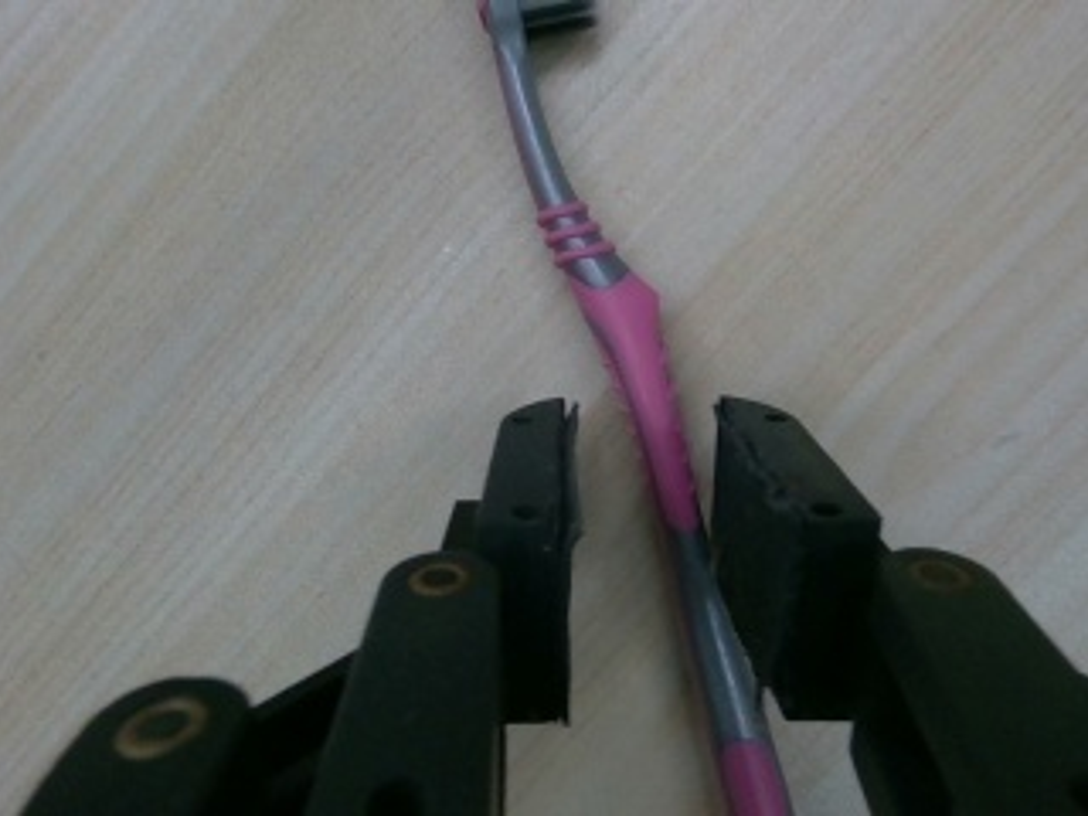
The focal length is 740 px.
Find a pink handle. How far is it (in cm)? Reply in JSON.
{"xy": [623, 307], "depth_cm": 11.0}
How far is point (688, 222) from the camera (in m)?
0.118
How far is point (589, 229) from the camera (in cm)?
11.2
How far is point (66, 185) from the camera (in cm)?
12.5
